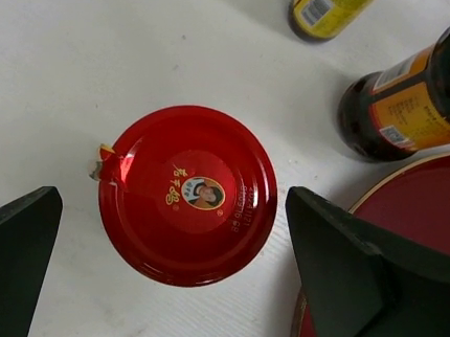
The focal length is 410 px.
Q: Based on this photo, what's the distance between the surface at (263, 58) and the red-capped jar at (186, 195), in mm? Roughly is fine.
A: around 190 mm
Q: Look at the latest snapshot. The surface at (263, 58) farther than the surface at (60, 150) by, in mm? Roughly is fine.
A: around 43 mm
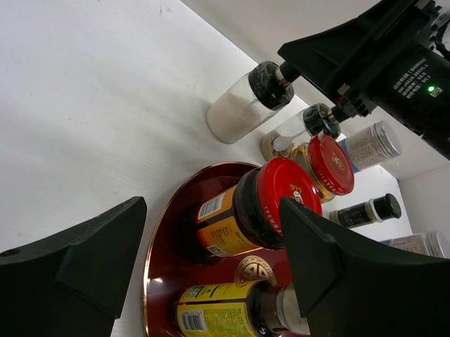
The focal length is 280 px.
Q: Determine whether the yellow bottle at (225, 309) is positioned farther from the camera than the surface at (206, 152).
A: no
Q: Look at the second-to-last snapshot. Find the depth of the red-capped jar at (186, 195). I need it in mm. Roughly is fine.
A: around 146 mm
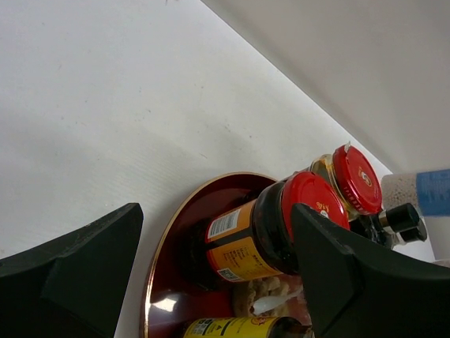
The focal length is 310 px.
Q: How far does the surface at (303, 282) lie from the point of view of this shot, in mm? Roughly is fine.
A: around 124 mm
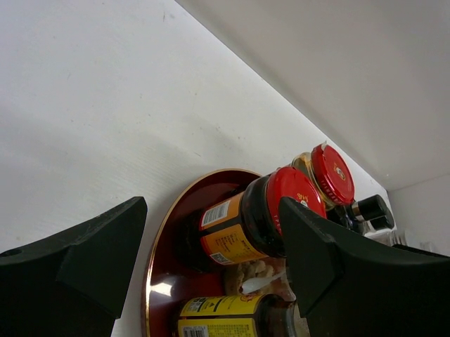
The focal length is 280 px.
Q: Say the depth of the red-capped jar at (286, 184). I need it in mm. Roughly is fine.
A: around 201 mm
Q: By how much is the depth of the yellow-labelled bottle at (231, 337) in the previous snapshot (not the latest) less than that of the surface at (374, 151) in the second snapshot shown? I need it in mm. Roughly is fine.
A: 200 mm
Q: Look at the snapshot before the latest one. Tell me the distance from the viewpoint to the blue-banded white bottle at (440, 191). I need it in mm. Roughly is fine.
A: around 342 mm
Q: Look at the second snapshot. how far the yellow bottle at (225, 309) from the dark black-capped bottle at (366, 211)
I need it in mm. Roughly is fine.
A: around 346 mm
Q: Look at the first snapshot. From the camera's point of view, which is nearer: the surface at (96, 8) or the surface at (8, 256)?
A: the surface at (8, 256)
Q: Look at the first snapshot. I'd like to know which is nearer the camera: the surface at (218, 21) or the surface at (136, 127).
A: the surface at (136, 127)
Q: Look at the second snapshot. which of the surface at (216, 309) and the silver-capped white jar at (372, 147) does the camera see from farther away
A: the silver-capped white jar at (372, 147)
